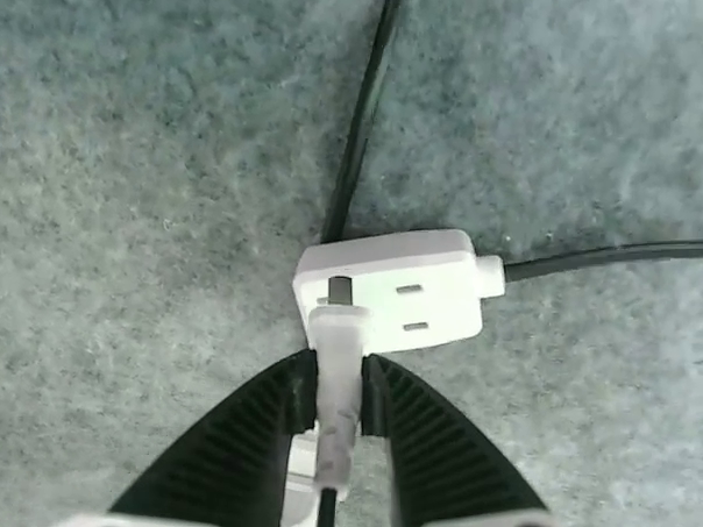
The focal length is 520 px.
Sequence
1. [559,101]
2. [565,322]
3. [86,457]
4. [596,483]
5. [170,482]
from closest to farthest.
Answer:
[170,482]
[559,101]
[565,322]
[596,483]
[86,457]

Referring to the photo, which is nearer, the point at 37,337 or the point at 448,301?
the point at 448,301

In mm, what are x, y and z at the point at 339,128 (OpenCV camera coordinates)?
(-3, -37, 146)

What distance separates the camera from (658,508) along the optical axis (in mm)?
189

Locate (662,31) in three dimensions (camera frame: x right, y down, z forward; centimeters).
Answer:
(7.4, -5.5, 12.4)

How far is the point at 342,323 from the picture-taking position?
0.127 metres

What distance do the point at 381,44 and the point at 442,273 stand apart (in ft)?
0.198

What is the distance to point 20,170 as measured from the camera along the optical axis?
167mm

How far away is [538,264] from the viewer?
0.152 meters

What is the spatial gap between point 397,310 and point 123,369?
112 millimetres

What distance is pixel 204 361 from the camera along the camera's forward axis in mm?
189

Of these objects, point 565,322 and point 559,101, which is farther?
point 565,322

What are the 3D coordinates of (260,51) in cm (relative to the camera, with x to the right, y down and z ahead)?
(-2.4, -5.6, 14.0)

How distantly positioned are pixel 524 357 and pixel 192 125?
0.409 ft

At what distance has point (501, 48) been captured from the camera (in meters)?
0.131

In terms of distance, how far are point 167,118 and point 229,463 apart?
0.103 m

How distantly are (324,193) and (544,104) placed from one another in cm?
6.4

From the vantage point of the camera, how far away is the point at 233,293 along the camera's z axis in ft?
0.573

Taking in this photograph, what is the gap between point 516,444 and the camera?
0.608 ft

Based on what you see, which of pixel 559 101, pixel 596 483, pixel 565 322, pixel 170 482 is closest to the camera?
pixel 170 482

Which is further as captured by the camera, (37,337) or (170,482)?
(37,337)

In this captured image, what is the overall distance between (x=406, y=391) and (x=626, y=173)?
0.280 feet

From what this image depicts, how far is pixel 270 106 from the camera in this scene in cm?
14.6
